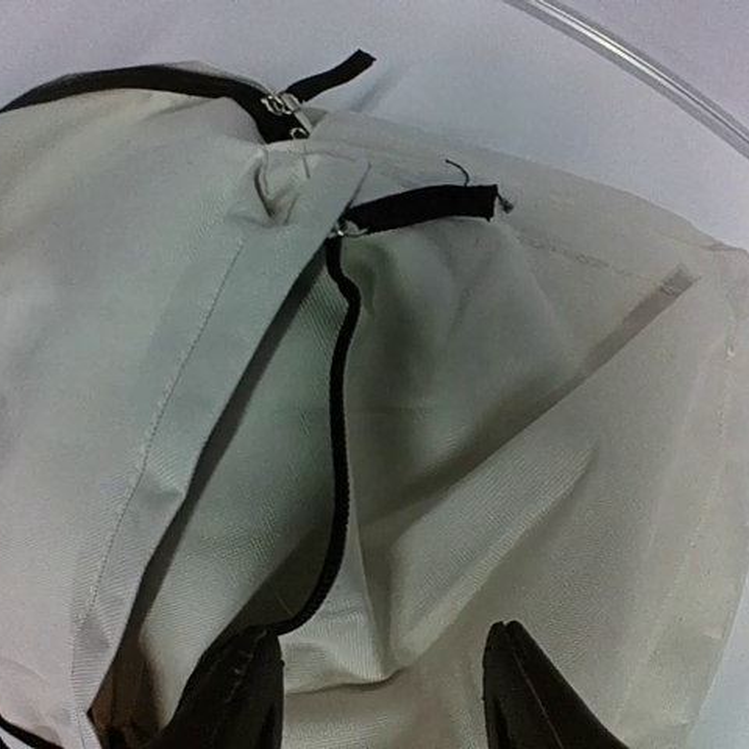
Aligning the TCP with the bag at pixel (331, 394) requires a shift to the left.
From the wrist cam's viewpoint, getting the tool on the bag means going up.
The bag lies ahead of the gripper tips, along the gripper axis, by 62mm.
